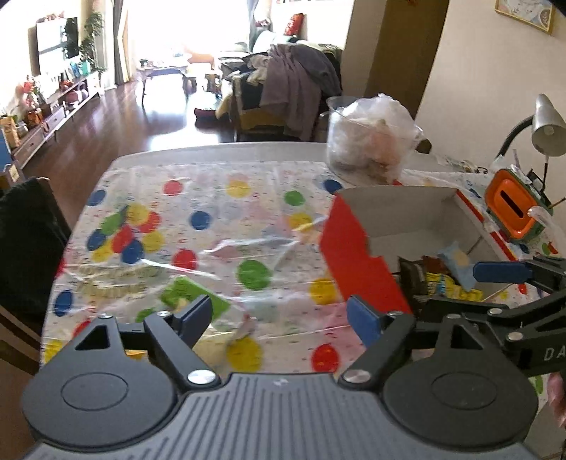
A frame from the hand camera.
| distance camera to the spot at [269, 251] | 16.1 in. |
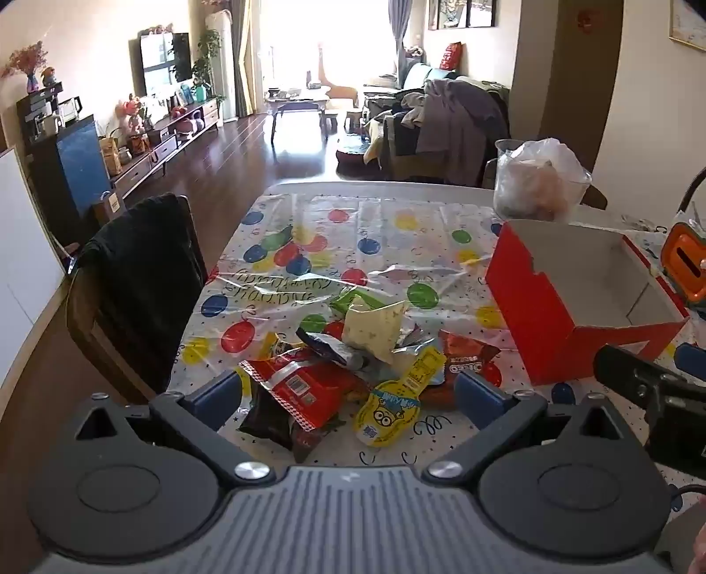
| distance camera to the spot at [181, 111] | 116.9 in. |
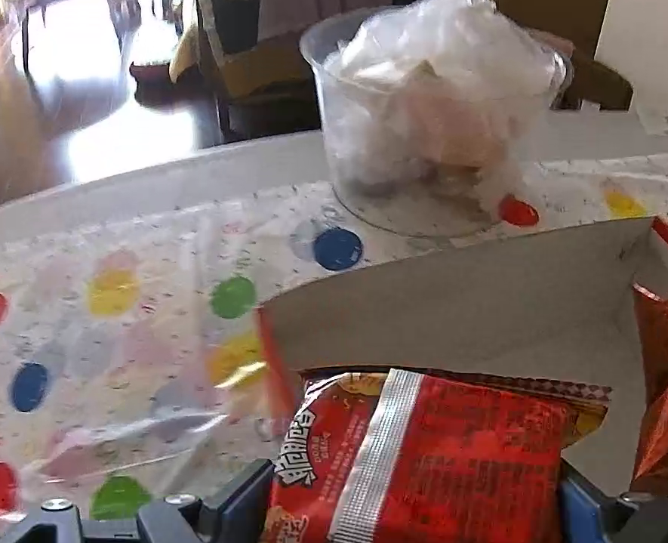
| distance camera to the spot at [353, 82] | 16.9 in. |
